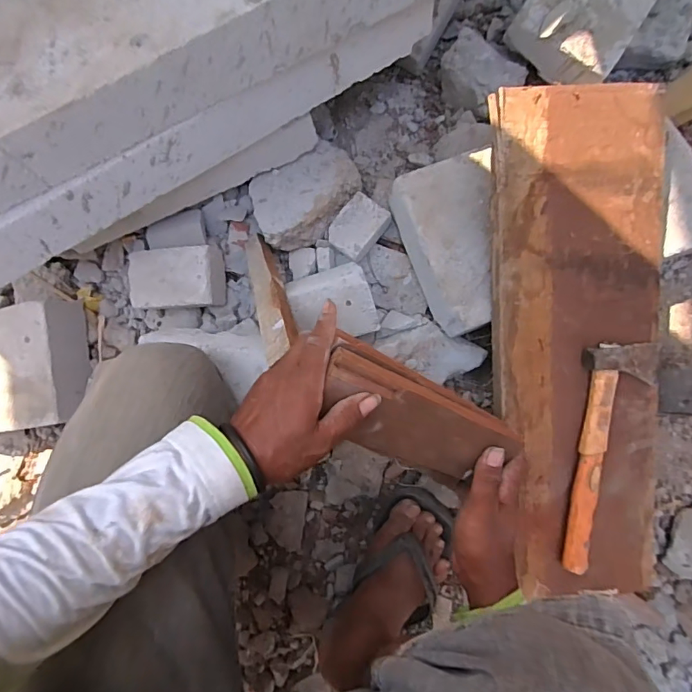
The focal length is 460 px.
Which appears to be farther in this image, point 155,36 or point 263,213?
point 263,213

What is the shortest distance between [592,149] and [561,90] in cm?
7.1

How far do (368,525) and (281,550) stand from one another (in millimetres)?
125

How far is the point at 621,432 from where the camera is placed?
21.81 inches

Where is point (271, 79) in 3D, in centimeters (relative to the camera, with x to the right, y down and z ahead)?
(-7.9, -27.7, 46.2)

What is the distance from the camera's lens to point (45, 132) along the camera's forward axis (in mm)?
403

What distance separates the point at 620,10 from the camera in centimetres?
53.8

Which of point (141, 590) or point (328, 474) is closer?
point (141, 590)

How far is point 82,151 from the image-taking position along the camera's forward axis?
0.44m

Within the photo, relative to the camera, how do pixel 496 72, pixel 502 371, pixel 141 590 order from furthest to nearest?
pixel 496 72 → pixel 502 371 → pixel 141 590

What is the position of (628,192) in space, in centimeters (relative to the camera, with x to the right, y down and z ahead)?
(30.4, -16.6, 50.9)

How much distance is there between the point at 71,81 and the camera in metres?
0.39

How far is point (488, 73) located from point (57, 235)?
574 mm

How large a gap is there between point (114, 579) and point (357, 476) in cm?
36.3

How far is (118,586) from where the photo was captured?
31.6 cm

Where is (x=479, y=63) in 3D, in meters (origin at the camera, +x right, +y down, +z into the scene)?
(0.171, -0.368, 0.593)

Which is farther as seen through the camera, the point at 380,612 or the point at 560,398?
the point at 380,612

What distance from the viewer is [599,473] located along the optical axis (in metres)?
0.53

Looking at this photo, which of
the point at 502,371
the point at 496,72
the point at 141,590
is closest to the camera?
the point at 141,590

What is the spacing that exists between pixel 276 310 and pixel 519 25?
453mm

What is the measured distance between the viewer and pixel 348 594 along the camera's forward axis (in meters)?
0.64

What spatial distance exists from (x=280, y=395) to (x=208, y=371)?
0.14 meters

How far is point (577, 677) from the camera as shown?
0.23 meters
